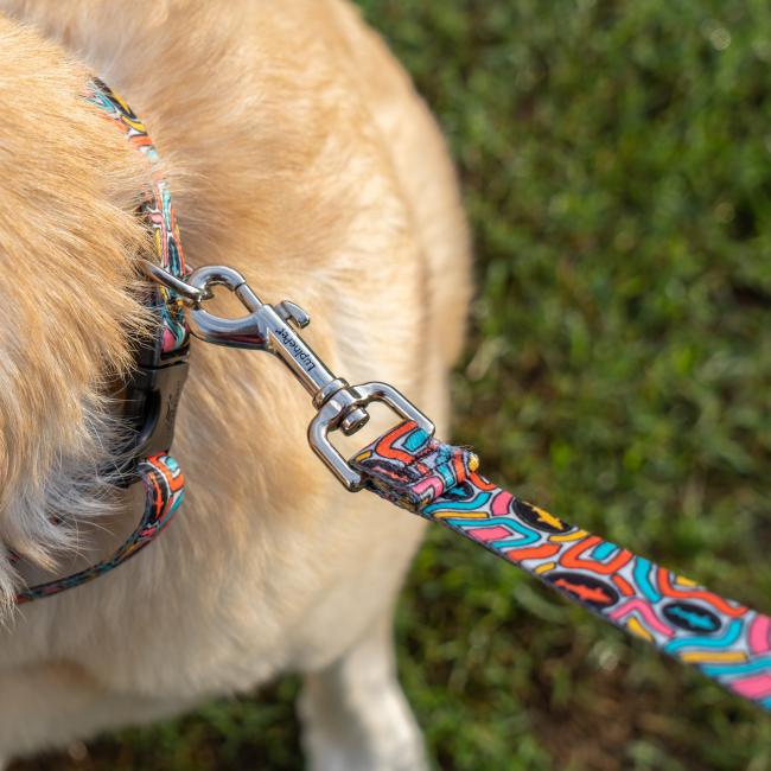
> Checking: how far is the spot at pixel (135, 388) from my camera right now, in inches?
18.9 inches.
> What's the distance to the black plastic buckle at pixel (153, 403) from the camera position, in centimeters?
48.2 centimeters.
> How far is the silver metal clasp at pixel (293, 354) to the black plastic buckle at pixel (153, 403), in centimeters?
4.7 centimeters.
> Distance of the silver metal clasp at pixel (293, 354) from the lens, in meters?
0.466 meters.
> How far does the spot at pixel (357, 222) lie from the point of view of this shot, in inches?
21.6 inches.
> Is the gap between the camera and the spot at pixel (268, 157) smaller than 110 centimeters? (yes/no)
Yes.
